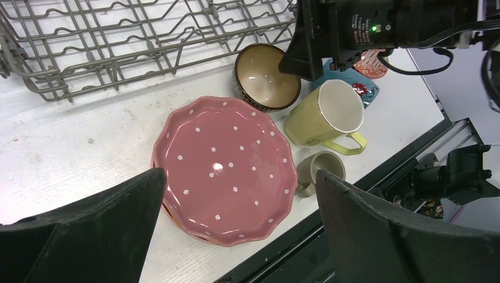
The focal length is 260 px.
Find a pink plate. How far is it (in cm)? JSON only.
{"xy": [223, 152], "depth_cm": 34.2}
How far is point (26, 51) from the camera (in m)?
0.321
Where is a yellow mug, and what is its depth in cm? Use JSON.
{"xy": [316, 130], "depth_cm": 36.8}
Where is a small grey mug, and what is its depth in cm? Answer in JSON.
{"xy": [325, 160], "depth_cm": 41.9}
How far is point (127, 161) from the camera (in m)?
0.339
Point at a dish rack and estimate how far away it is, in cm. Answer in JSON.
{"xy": [84, 46], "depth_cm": 35.2}
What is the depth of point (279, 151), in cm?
37.2
